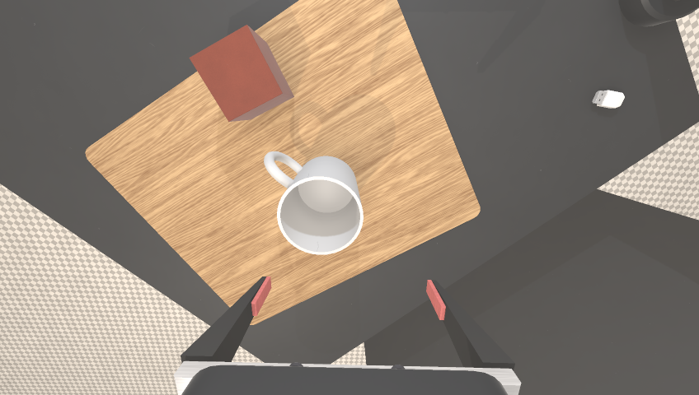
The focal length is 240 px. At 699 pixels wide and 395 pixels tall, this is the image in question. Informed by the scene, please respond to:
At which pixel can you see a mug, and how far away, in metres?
(317, 203), 0.319 metres

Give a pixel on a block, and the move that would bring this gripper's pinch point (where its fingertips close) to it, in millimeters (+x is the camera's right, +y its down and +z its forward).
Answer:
(242, 75), offset (-96, -161, 74)

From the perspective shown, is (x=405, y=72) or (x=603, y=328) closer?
(x=405, y=72)

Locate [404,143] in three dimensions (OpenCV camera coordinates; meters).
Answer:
(0.069, -0.068, 0.300)

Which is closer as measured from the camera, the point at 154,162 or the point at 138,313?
the point at 154,162

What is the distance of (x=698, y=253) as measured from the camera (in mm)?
394

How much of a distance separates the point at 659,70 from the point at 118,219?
70.2 centimetres

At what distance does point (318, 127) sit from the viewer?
29.0cm

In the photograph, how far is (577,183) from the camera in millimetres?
328

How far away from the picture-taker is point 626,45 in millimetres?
273

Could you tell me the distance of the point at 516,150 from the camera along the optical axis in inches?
12.20

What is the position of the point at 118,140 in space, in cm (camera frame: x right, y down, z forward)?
(-27.7, -6.9, 28.8)

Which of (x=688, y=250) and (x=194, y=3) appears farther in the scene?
(x=688, y=250)

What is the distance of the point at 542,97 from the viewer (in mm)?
289

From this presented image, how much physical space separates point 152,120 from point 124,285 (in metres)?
1.50

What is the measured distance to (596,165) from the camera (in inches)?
12.62

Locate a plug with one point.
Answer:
[608,99]

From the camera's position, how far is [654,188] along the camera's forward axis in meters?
1.19

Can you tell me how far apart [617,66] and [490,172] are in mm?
178

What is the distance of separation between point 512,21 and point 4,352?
2723mm
